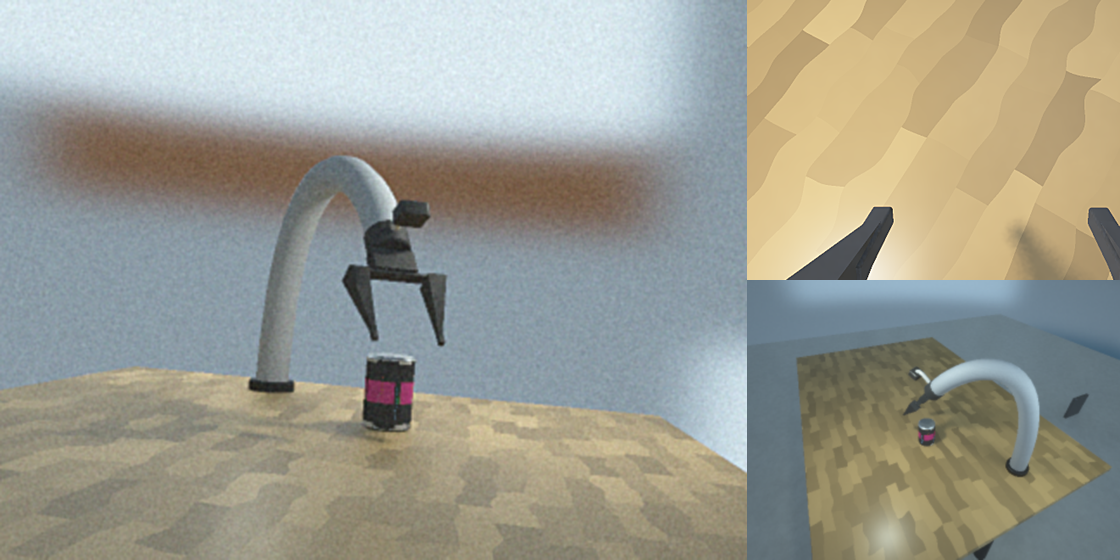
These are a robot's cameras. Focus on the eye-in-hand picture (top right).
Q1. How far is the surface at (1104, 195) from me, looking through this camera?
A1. 11.5 inches

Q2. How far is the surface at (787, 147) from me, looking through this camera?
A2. 13.8 inches

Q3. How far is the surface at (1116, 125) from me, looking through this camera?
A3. 12.3 inches

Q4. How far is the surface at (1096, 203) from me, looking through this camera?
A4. 11.4 inches

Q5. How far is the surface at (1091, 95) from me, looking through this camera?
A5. 12.9 inches

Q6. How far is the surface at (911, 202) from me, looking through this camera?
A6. 12.4 inches

